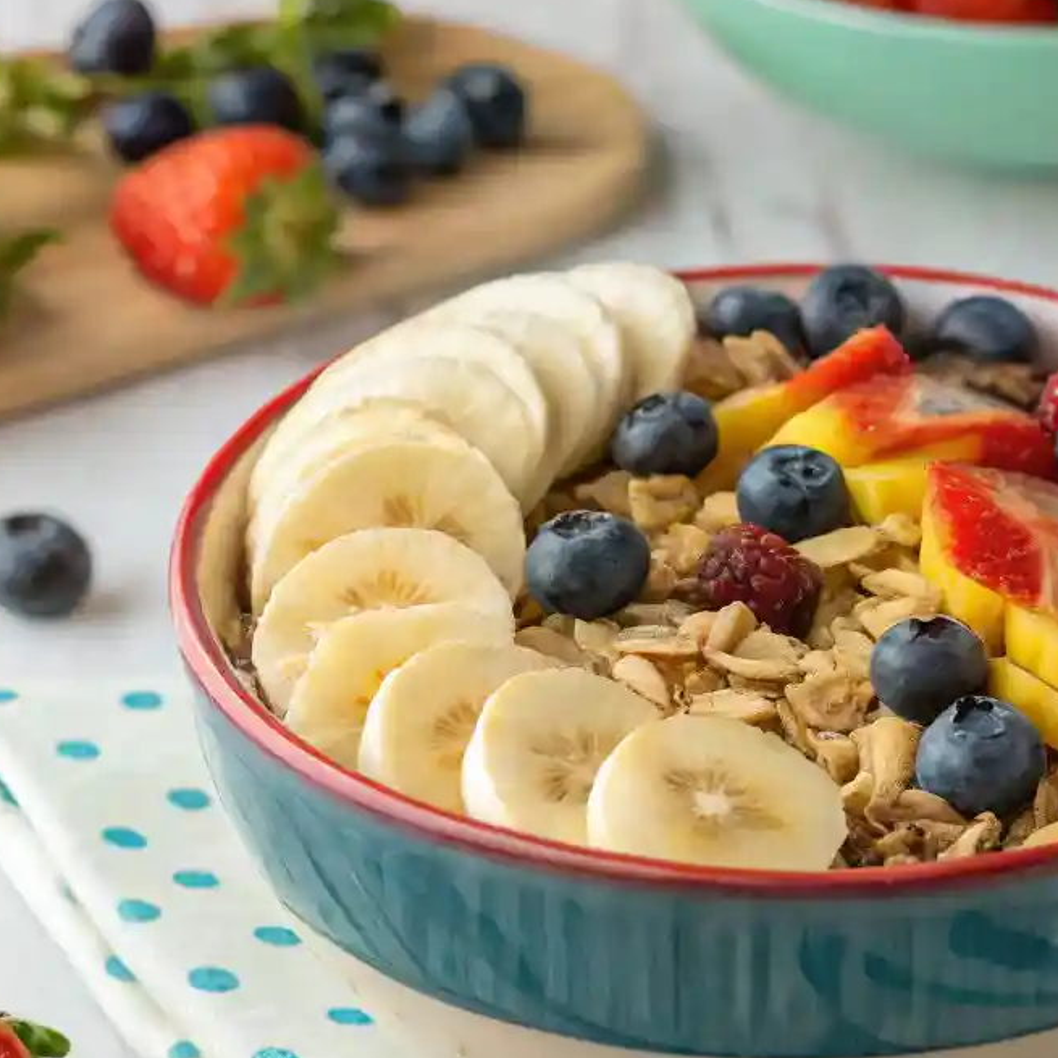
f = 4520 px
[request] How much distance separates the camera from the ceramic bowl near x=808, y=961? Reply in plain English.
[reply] Looking through the camera, the ceramic bowl near x=808, y=961 is about 51.1 centimeters away.
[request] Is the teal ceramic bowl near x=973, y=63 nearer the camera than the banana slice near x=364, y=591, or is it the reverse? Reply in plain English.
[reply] Of the two, the teal ceramic bowl near x=973, y=63 and the banana slice near x=364, y=591, the one nearest the camera is the banana slice.
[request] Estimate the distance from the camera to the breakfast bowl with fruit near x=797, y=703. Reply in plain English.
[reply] Relative to the camera, the breakfast bowl with fruit near x=797, y=703 sits at a depth of 54.8 centimeters.
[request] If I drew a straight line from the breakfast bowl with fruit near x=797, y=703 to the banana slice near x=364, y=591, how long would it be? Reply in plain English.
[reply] The 3D distance between the breakfast bowl with fruit near x=797, y=703 and the banana slice near x=364, y=591 comes to 5.5 centimeters.
